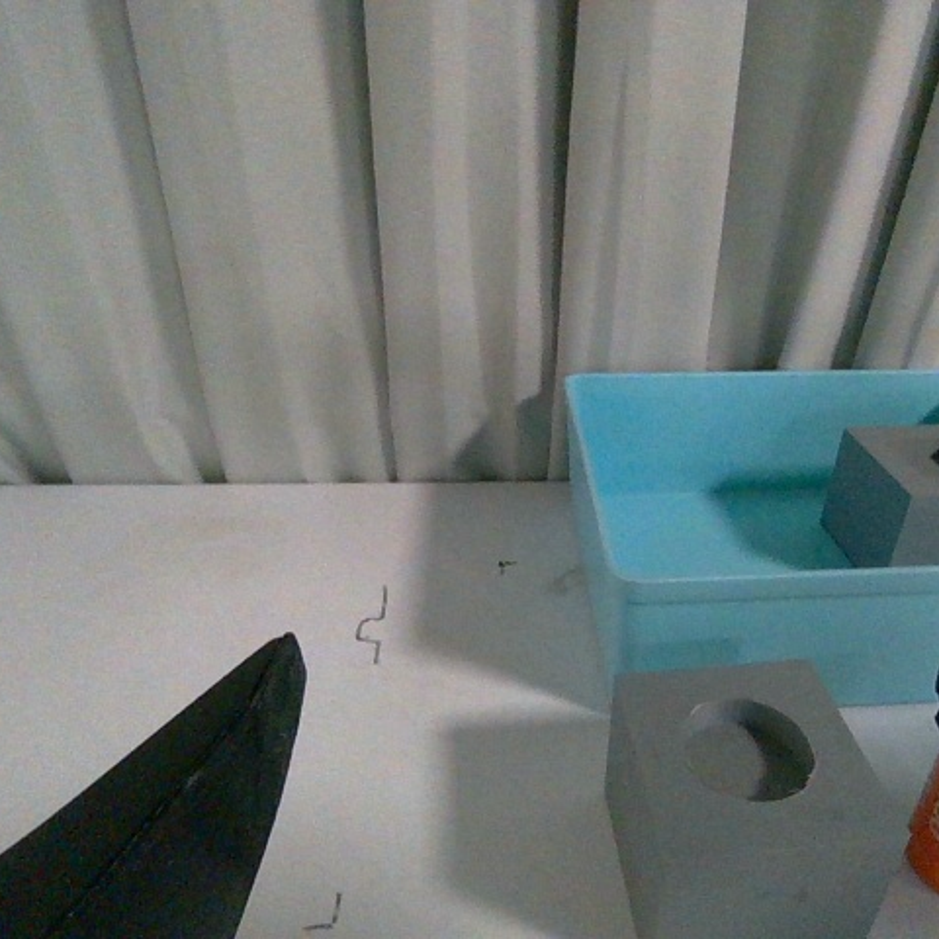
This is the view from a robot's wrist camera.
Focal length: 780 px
How far sideways must you move the gripper to be aligned with the round-recess cube at <750, 803>? (in inches) Answer in a sentence.
Answer: The left-right offset of the round-recess cube at <750, 803> with respect to the end effector is 2.8 inches right.
If the end effector travels 9.9 inches straight along where it's pointed, does it stop short of the round-recess cube at <750, 803>? True or false?
Answer: false
How much up-down offset separates the round-recess cube at <750, 803> from the TCP's approach line in the tool frame? (in inches) Answer in a sentence.
Answer: According to the wrist camera, the round-recess cube at <750, 803> sits relative to the claw's center line at 7.0 inches down.
